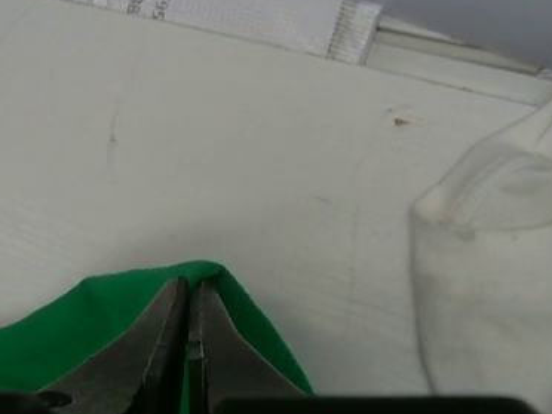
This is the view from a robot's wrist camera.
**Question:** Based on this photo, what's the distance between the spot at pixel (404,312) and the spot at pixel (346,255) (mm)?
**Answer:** 33 millimetres

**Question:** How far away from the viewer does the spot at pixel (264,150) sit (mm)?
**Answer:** 266 millimetres

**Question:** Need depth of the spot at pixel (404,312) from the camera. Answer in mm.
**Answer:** 241 millimetres

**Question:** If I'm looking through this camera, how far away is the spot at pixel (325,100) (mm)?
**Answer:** 269 millimetres

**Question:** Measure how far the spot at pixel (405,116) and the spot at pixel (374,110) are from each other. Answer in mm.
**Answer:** 14 millimetres

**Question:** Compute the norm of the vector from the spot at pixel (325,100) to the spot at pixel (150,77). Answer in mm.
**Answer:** 86 millimetres

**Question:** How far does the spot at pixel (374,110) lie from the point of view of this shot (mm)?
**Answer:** 265 millimetres

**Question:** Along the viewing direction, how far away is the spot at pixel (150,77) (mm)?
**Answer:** 283 millimetres

